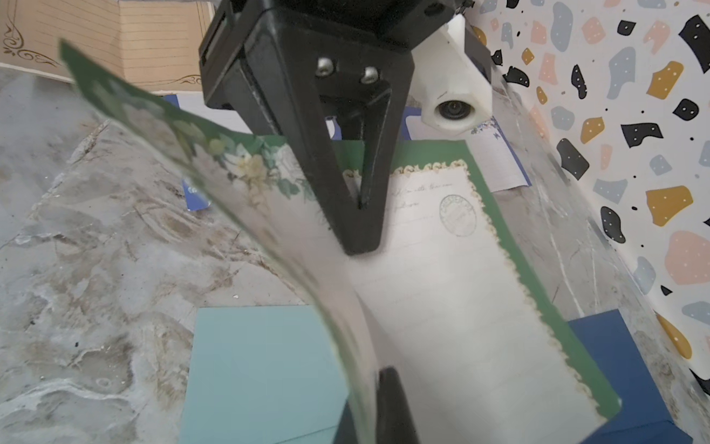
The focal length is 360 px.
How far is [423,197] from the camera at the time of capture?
15.2 cm

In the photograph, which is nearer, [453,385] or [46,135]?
[453,385]

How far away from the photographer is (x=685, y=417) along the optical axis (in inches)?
14.96

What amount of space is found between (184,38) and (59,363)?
0.302m

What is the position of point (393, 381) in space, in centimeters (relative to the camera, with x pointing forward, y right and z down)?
(9.1, 1.0, 3.5)

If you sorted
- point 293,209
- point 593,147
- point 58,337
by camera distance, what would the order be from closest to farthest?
point 293,209 < point 58,337 < point 593,147

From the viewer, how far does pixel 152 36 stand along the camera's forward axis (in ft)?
1.254

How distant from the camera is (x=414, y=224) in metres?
0.146

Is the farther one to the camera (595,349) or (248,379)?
(595,349)

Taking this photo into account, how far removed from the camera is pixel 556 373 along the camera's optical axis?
14.6 centimetres

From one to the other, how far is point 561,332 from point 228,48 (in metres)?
0.171

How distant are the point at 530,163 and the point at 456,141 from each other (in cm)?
36.5

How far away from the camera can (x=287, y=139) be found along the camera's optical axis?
0.403ft

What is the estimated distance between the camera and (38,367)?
257mm

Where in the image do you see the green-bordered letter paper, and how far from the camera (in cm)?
(458,286), 14.4 cm

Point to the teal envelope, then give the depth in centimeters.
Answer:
[256, 392], 28.3 centimeters

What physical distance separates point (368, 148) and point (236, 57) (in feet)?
0.187

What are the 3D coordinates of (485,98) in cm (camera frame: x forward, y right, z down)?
(18.2, 6.9, -6.1)

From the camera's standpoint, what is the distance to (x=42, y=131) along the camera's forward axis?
0.315m
